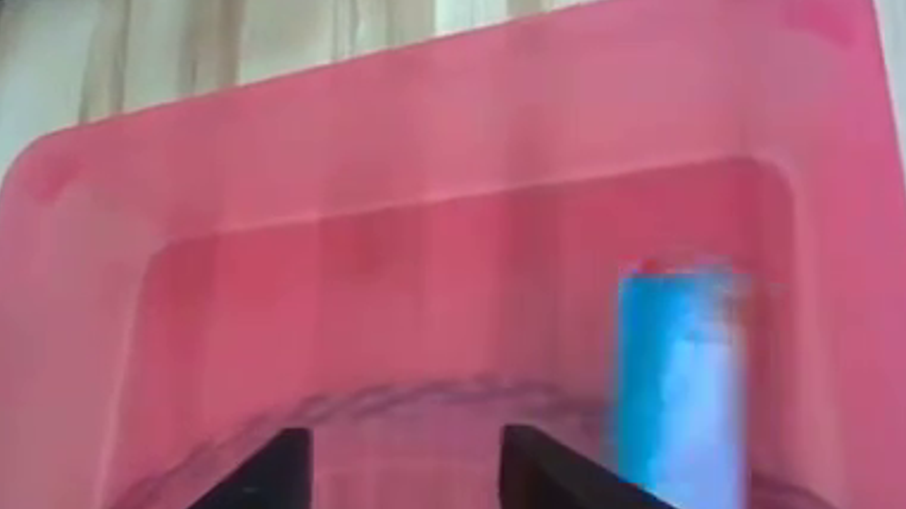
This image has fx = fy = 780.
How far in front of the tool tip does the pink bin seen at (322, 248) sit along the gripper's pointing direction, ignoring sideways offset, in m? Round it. 0.17
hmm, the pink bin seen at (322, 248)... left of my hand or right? left
